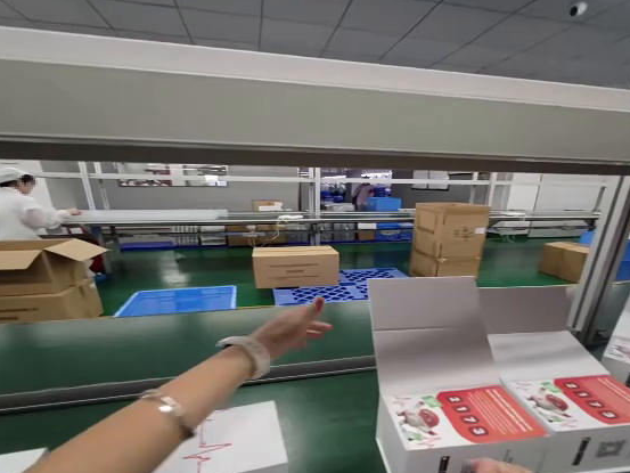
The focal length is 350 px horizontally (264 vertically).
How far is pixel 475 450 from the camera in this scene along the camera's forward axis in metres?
0.320

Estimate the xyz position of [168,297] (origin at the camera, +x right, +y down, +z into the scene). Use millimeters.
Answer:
(-626, 356, 1565)

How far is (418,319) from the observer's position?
45.1 centimetres

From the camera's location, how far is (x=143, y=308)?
1509 millimetres

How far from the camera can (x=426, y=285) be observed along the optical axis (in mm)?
470

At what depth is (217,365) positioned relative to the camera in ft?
0.990

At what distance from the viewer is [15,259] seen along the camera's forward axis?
1.896 m

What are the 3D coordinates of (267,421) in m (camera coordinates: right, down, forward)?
(-0.051, 0.262, 0.356)

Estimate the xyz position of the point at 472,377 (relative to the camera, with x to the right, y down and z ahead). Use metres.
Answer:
(0.209, 0.247, 0.426)

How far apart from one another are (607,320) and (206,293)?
4.735 ft

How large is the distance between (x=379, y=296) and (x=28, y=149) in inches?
15.23

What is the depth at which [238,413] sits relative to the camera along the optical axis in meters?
0.374

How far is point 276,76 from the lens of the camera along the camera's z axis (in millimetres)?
178

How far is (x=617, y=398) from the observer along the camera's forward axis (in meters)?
0.381

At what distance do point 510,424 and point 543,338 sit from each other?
0.223m
